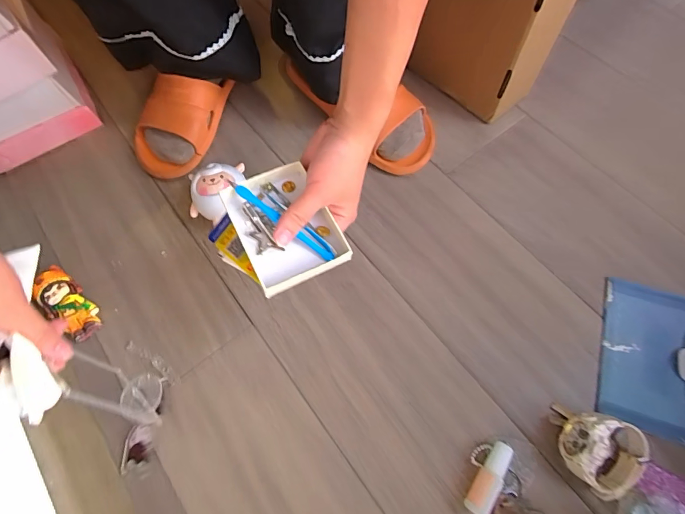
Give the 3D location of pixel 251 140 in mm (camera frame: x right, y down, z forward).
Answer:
(-124, -160, 538)

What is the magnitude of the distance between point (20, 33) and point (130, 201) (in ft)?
0.672

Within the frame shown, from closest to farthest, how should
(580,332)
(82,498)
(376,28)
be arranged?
(376,28), (82,498), (580,332)

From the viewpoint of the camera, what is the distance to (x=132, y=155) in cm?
53.5

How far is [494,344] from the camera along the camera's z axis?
0.421 m

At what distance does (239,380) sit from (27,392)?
0.641 feet

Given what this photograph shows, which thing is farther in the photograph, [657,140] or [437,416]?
[657,140]

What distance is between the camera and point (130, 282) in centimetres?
46.2

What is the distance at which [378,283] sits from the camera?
1.478 ft

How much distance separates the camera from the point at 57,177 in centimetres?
52.3

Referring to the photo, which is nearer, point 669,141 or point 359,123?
point 359,123

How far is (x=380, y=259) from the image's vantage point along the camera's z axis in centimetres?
46.4

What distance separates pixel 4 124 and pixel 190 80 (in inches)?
9.38

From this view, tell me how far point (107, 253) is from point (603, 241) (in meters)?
0.578

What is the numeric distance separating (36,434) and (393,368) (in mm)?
321

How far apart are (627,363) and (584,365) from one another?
0.133ft

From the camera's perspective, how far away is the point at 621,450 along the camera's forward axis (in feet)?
1.230

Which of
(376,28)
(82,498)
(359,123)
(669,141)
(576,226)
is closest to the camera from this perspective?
(376,28)

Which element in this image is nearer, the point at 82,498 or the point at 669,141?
the point at 82,498

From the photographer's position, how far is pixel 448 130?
51.6 cm

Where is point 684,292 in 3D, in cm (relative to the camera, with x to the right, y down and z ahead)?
(36.5, 3.8, 43.5)

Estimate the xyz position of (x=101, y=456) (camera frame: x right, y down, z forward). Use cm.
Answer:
(-23.0, 18.9, 37.8)

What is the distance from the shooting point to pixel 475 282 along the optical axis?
44.9 centimetres
